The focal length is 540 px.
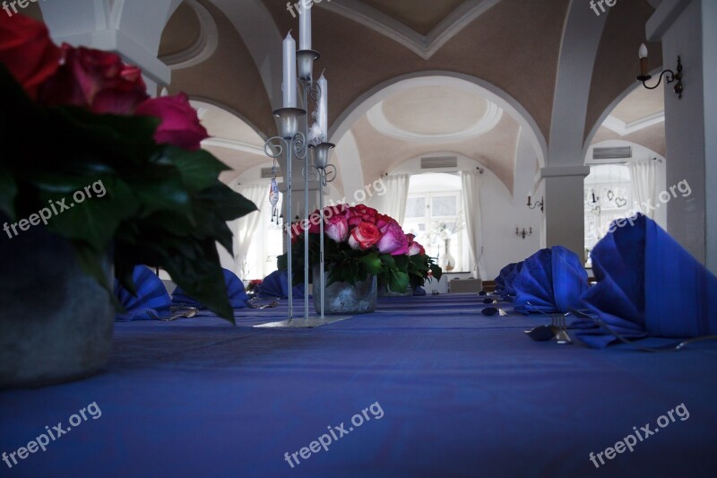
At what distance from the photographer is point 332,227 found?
1562mm

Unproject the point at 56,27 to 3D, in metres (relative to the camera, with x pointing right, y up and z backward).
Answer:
(-1.72, 1.21, -3.10)

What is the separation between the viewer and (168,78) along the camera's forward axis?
3.54 meters

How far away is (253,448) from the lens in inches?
14.9

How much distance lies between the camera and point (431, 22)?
6.43 m

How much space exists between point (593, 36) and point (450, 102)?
3566 millimetres

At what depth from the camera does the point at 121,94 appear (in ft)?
1.64

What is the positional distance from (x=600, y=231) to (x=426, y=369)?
12333 millimetres

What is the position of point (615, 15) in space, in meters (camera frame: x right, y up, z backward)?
(2.72, 2.37, -5.76)

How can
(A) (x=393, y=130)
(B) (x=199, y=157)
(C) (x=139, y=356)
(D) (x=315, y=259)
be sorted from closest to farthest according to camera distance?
(B) (x=199, y=157) → (C) (x=139, y=356) → (D) (x=315, y=259) → (A) (x=393, y=130)

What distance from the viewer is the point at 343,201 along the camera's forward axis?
11.8 meters

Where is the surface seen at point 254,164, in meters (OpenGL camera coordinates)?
(-2.47, 1.78, -12.97)

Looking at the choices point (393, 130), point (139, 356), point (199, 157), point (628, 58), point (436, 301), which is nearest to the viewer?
point (199, 157)

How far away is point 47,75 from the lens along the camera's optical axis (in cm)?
46

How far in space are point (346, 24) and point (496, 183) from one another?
269 inches

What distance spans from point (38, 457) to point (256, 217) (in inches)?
518

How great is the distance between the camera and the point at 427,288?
10.3m

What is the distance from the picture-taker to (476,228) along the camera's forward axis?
12.1 metres

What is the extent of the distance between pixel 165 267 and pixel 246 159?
12.4 metres

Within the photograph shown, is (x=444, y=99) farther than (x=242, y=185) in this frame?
No

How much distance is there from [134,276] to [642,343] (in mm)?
1248

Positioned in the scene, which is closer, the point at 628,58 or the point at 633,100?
the point at 628,58

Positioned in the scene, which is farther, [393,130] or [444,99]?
[393,130]
